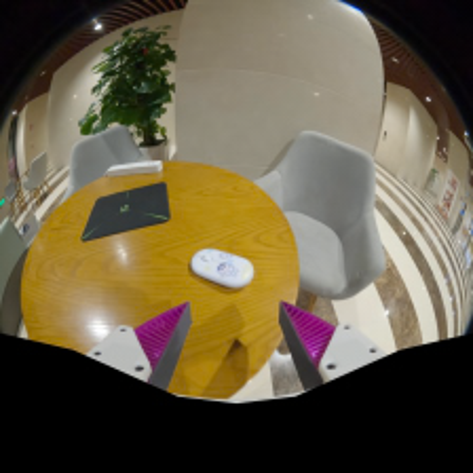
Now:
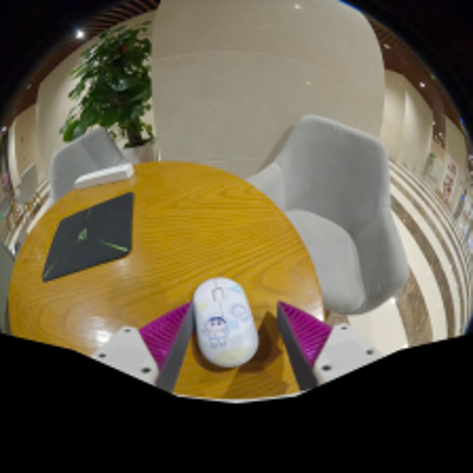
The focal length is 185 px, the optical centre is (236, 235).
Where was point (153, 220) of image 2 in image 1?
[184, 201]
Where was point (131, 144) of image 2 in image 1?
[146, 143]
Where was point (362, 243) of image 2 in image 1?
[346, 242]
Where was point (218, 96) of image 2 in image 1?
[231, 109]
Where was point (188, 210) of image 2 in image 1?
[210, 197]
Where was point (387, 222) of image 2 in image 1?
[369, 224]
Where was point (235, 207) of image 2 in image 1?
[242, 198]
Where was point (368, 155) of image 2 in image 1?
[356, 166]
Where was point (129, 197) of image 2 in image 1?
[163, 185]
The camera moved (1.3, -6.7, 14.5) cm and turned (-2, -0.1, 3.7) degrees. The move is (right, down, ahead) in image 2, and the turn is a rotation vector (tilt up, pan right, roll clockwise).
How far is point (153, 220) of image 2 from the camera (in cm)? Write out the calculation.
Match in image 1: (184, 201)
Lens distortion: too large to triangulate
Depth ~ 31.0 cm
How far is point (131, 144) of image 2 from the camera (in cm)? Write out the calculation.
Match in image 1: (146, 143)
Lens distortion: too large to triangulate
Depth ~ 144.9 cm
